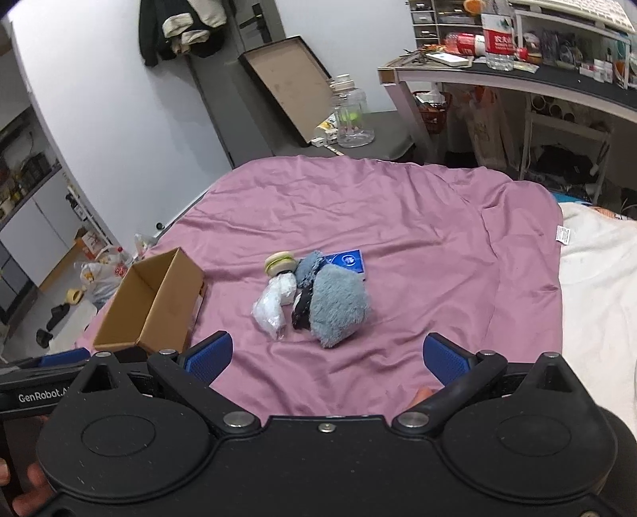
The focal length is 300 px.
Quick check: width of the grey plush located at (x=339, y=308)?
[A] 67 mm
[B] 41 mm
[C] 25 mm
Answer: [A] 67 mm
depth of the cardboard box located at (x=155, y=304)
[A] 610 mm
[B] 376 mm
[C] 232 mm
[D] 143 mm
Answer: [B] 376 mm
